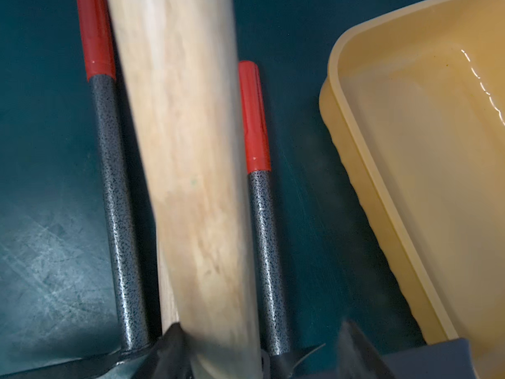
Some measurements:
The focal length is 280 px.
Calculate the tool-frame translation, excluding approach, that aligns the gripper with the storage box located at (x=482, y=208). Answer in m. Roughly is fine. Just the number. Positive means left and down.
[-0.26, 0.07]

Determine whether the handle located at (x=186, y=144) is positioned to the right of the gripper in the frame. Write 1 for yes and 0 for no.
0

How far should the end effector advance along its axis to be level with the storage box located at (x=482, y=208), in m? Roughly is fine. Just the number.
0.21

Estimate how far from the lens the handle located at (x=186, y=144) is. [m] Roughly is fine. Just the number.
0.06

